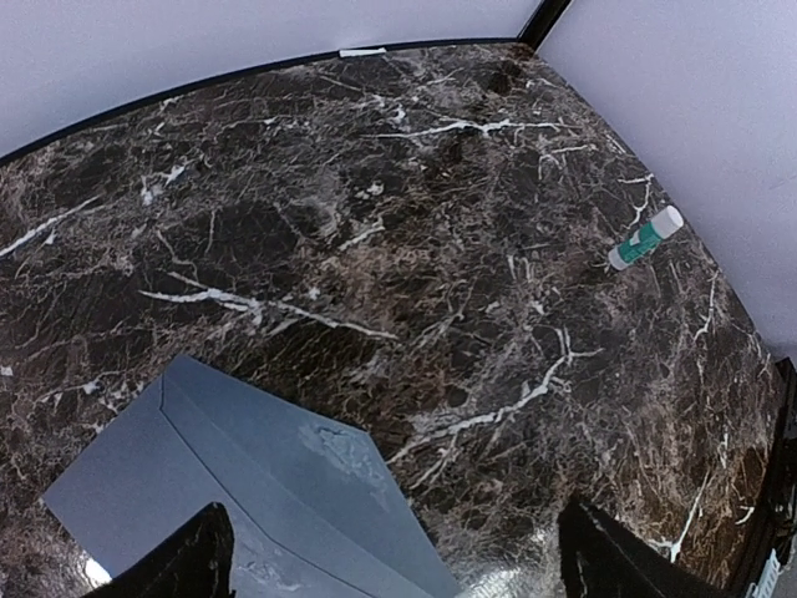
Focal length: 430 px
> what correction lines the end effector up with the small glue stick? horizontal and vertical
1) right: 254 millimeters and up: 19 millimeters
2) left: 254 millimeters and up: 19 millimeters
1)
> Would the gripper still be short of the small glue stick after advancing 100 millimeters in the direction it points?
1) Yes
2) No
1)
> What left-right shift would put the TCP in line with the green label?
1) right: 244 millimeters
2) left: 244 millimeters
1)
